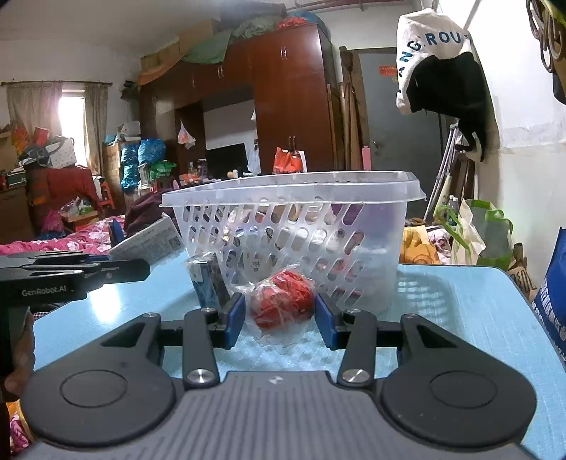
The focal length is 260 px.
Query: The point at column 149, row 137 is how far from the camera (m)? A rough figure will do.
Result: Close to 3.21m.
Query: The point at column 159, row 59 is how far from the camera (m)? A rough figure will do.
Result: Close to 2.82m.
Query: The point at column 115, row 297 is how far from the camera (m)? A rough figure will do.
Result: Close to 0.32m.
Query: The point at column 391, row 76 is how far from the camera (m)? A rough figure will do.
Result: Close to 2.14m.
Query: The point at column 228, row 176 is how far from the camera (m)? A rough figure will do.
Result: Close to 2.99m.
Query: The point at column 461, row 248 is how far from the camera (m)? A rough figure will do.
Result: Close to 0.68m.
